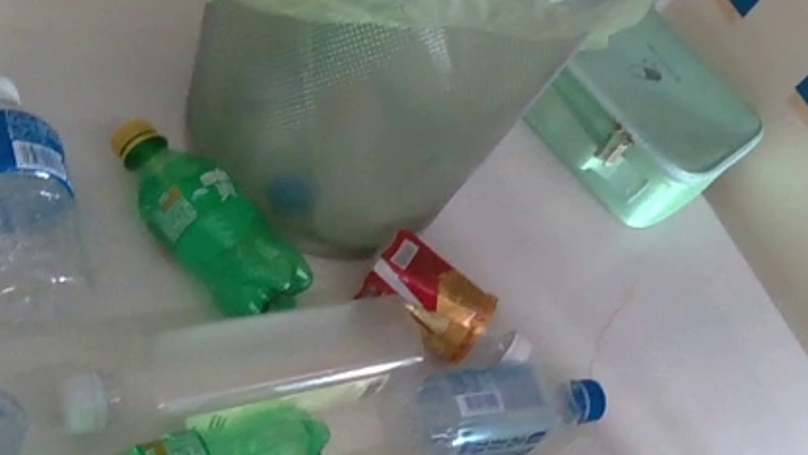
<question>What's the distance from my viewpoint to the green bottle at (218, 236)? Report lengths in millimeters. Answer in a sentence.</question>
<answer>I'd estimate 475 millimeters.</answer>
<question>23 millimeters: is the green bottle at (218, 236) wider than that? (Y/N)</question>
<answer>Y</answer>
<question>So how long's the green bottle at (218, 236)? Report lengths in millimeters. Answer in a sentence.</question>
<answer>I'd put the green bottle at (218, 236) at 161 millimeters.</answer>
